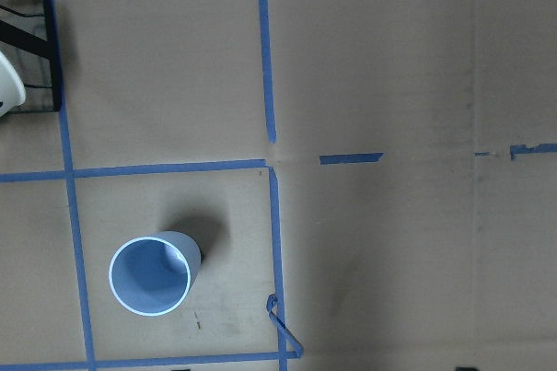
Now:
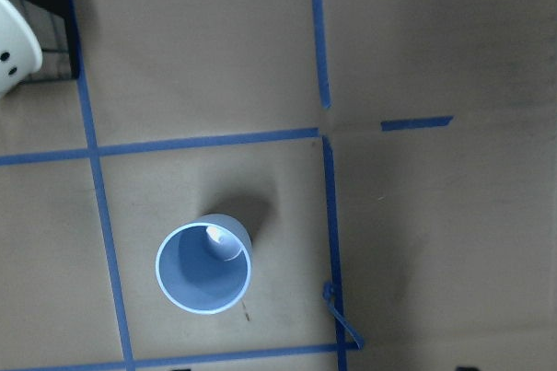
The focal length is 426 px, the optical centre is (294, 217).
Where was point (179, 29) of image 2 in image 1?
[147, 72]
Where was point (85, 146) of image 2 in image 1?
[62, 169]
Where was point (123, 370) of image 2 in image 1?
[86, 370]
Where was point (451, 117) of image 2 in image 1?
[381, 154]
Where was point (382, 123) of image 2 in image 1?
[321, 157]
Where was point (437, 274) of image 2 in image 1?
[370, 292]
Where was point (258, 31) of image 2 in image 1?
[214, 76]
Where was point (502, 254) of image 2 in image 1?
[427, 276]
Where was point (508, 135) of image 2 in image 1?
[431, 171]
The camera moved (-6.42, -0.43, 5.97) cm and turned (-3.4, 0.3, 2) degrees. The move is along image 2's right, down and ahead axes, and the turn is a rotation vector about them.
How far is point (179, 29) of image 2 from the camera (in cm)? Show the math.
Match in image 1: (147, 72)
Lens distortion: small
Without the rotation = (147, 72) rotated by (3.4, -0.3, -2) degrees = (136, 48)
Disparity in x = 136 - 179 = -43 px
Pixels from centre = 136 - 294 = -158 px
Depth = (focal length × move right - pixels from centre × move ahead) / disparity = (426 × (-6.42) - (-158) × 5.97) / (-43) = (-2734.92 - (-943.26)) / (-43) = -1791.66 / (-43) = 41.7 cm
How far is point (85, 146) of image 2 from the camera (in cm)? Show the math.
Match in image 1: (62, 169)
Lens distortion: small
Without the rotation = (62, 169) rotated by (3.4, -0.3, -2) degrees = (55, 151)
Disparity in x = 55 - 85 = -30 px
Pixels from centre = 55 - 294 = -239 px
Depth = (focal length × move right - pixels from centre × move ahead) / disparity = (426 × (-6.42) - (-239) × 5.97) / (-30) = (-2734.92 - (-1426.83)) / (-30) = -1308.09 / (-30) = 43.6 cm
